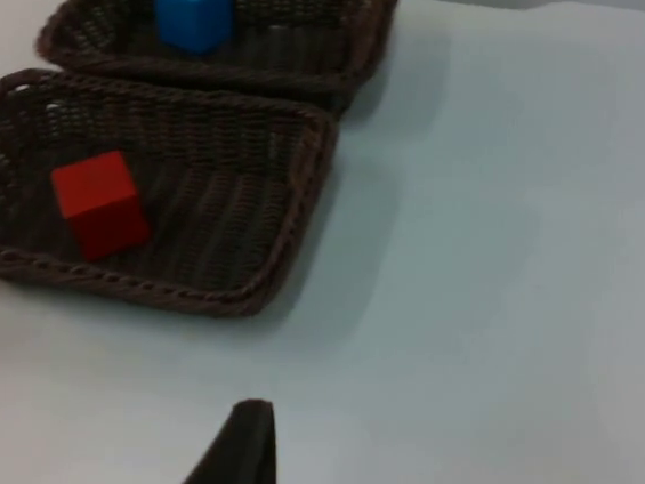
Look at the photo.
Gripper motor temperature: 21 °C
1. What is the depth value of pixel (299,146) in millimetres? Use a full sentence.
The range from the camera to pixel (299,146) is 520mm.
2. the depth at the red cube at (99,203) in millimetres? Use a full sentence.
Seen from the camera, the red cube at (99,203) lies at a depth of 468mm.
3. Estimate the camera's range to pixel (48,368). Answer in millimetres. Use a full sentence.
The scene depth at pixel (48,368) is 455mm.
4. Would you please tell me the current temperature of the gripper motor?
The gripper motor is at 21 °C.
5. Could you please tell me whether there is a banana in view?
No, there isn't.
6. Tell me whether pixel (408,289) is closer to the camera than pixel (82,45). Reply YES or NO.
YES.
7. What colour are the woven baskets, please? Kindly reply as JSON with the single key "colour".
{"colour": "dark brown"}
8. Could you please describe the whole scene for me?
Two dark brown woven baskets sit side by side on a pale, smooth surface, one holding a red cube and the other a blue cube. Much of the surface to the right is empty. A dark shape, probably part of the gripper, pokes in at the bottom edge.
